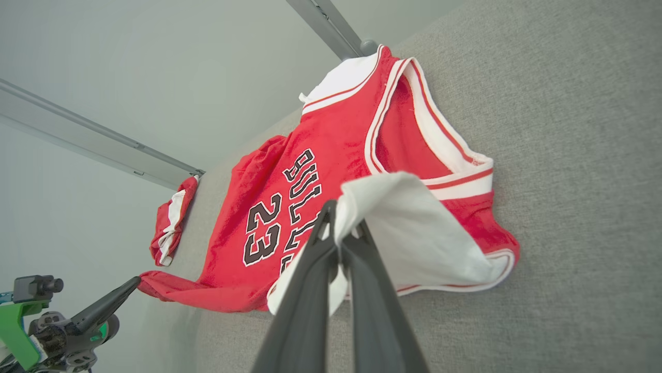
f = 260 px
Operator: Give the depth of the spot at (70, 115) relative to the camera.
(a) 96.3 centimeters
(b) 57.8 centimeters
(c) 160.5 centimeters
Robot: a
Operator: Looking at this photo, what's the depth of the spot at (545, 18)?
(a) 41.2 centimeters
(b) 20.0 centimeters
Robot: b
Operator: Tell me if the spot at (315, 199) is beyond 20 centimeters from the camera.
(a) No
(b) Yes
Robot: b
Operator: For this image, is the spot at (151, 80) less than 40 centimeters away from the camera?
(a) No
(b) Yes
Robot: a
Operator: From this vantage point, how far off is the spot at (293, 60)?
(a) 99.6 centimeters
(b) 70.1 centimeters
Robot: b
